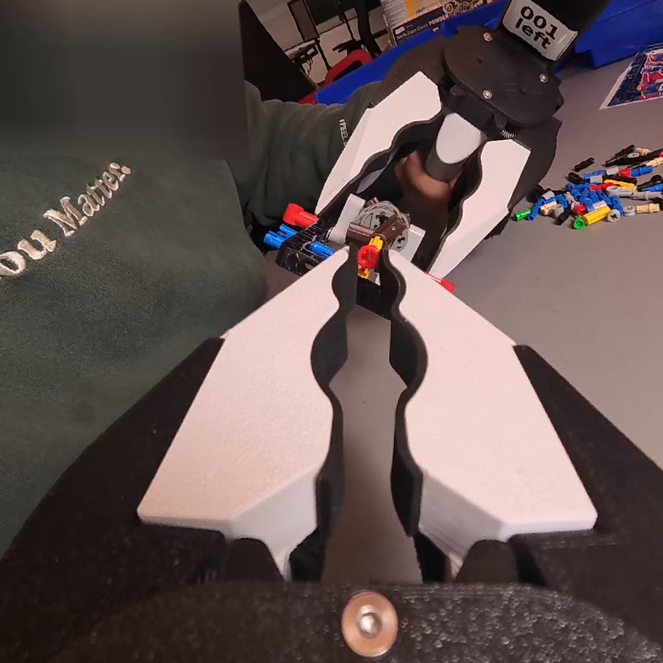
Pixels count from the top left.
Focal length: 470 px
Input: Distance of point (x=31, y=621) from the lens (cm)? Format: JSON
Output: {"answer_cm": 5.9}
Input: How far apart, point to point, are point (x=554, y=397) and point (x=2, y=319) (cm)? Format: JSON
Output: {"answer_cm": 24.1}
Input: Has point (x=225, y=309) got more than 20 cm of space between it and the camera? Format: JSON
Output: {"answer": true}
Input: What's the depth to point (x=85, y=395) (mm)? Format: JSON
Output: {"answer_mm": 262}
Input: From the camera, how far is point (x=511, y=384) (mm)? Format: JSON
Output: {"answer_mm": 84}
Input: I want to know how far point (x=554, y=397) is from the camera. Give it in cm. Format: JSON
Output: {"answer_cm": 8.1}
